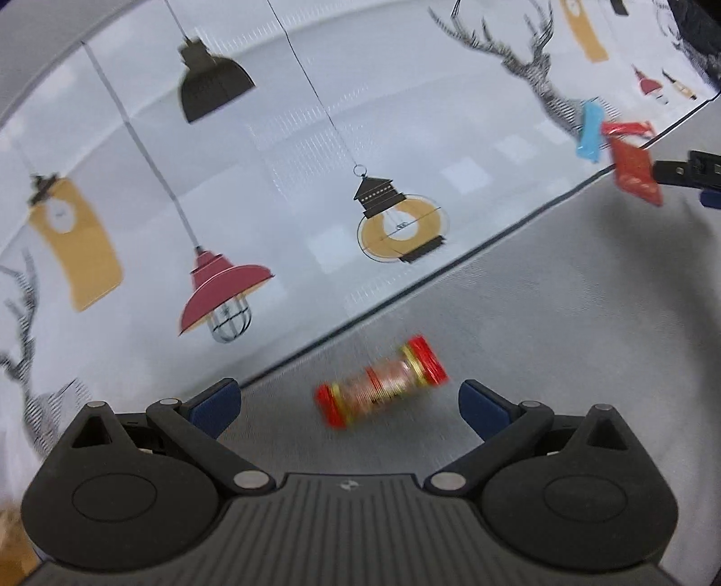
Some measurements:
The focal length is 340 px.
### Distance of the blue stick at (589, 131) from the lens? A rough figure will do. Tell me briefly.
The estimated depth of the blue stick at (589, 131) from the camera is 24 centimeters.

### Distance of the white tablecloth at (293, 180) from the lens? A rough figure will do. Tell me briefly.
The estimated depth of the white tablecloth at (293, 180) from the camera is 23 centimeters.

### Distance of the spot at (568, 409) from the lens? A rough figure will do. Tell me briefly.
The estimated depth of the spot at (568, 409) from the camera is 16 centimeters.

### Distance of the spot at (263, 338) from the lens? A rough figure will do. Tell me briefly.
The estimated depth of the spot at (263, 338) from the camera is 21 centimeters.

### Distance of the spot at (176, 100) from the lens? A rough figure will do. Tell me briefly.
The estimated depth of the spot at (176, 100) from the camera is 19 centimeters.

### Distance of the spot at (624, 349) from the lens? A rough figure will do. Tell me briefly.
The estimated depth of the spot at (624, 349) from the camera is 17 centimeters.

